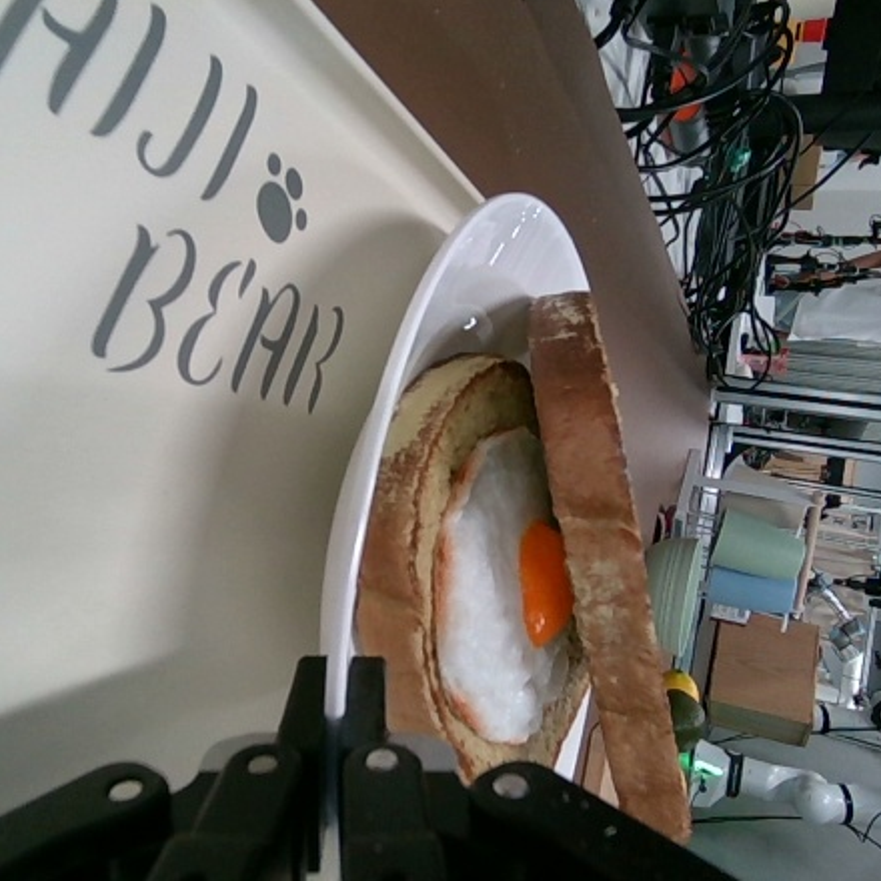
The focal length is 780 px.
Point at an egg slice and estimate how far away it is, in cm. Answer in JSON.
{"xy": [499, 679], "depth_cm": 19.5}
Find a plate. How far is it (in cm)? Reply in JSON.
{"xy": [509, 255], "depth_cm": 22.1}
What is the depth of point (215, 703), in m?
0.182
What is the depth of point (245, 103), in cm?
16.5
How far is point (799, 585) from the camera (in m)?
1.030
